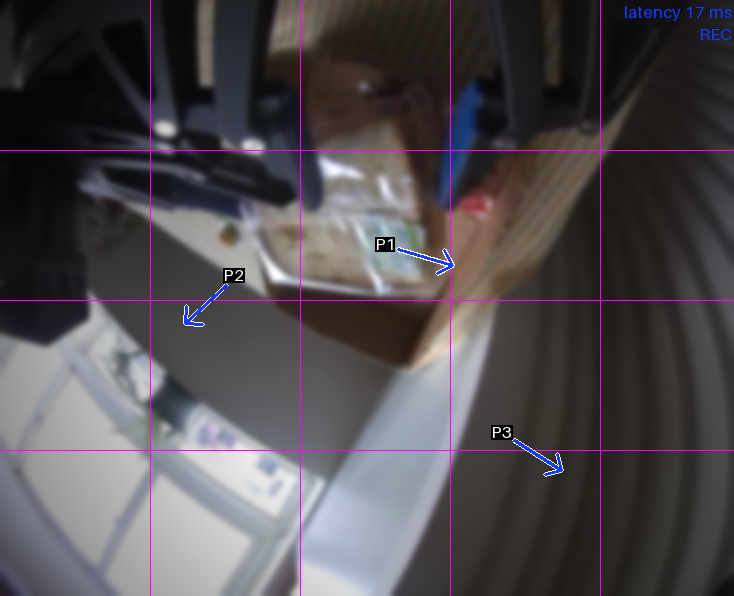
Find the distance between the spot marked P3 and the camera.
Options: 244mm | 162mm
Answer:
162mm
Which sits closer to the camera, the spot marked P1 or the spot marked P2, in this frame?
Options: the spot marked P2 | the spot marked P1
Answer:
the spot marked P1
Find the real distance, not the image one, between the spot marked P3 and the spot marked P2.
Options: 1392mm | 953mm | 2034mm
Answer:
953mm
